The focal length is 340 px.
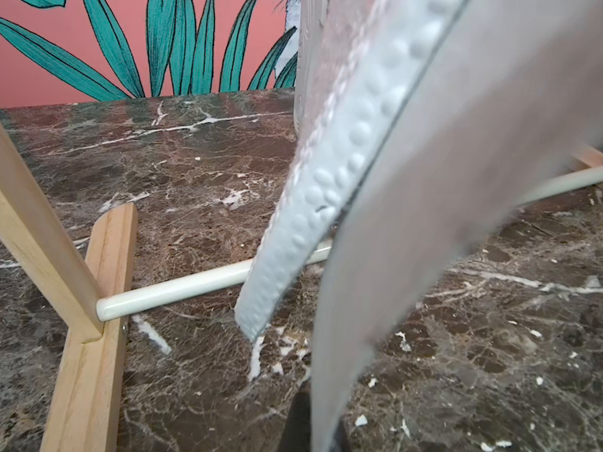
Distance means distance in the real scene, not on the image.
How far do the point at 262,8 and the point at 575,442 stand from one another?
0.52 metres

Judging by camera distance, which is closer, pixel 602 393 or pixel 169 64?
pixel 602 393

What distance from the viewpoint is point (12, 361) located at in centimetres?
21.5

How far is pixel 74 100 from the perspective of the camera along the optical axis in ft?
1.72

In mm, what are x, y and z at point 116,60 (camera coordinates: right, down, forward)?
(-264, -223, 493)

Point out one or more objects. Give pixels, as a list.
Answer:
- white dimpled insole (341, 156)
- smooth pale insole (467, 156)

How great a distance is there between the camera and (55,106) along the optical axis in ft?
1.59

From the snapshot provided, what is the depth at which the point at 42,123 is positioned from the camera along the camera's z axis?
44.9 centimetres

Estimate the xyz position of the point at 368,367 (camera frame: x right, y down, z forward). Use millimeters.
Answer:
(38, 75, 198)

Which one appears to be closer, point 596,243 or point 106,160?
point 596,243

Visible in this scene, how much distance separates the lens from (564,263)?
0.790ft

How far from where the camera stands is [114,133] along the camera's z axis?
42.2cm

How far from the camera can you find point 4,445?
0.18 m

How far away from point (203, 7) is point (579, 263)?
502mm

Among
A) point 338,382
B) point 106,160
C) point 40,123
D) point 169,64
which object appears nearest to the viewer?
point 338,382

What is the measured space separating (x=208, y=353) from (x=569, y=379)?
20.3 cm

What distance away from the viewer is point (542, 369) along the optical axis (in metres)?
0.19

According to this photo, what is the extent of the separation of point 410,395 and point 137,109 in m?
0.46
